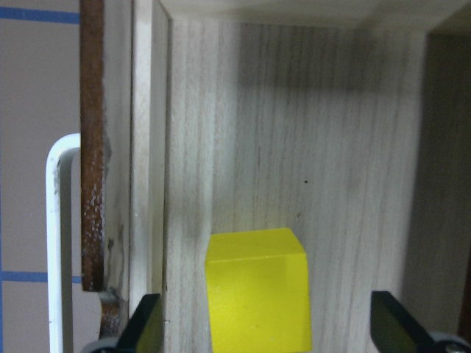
How far should you strafe to line up with the white handle at pixel (x=61, y=154)? No need to be exact. Don't use digits.
left by ten centimetres
Need depth of the white handle at pixel (x=61, y=154) from the camera. No need to be exact. Don't use digits.
seventeen centimetres
I want to point straight at the white handle at pixel (x=61, y=154). In my camera view, up or down?
up
